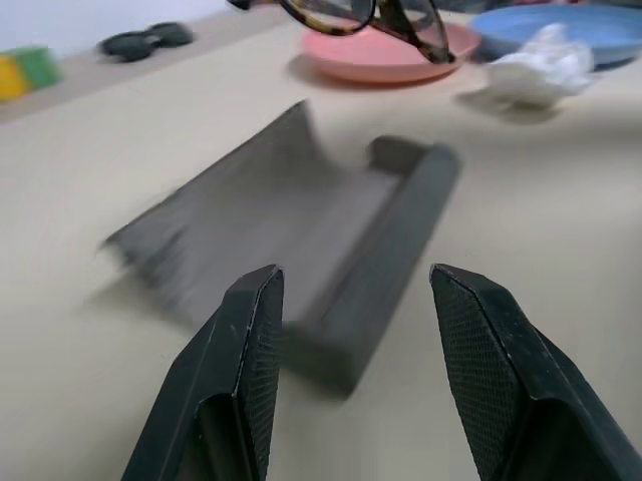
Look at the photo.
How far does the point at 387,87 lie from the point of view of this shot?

37.3cm

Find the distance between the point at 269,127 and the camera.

22.6cm

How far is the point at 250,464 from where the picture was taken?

6.6cm

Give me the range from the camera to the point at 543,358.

6.3cm

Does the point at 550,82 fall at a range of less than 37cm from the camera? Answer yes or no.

yes

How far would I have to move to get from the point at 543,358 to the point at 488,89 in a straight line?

34.7cm

